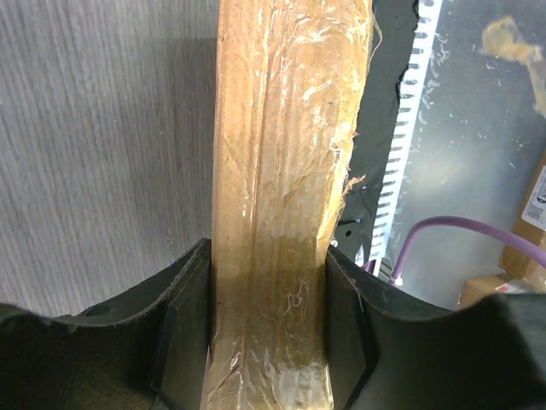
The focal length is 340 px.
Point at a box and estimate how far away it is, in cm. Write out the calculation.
Pixel: (479, 288)
Endpoints: (461, 295), (522, 281)
Size in pixels = sqrt((522 - 461)**2 + (295 - 281)**2) = 63 px
Real size ~ 8.5 cm
Depth = focal length * real size / size in pixels = 340 * 8.5 / 63 = 45.9 cm
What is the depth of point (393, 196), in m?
0.316
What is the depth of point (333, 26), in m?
0.104
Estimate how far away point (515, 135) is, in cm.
36.7
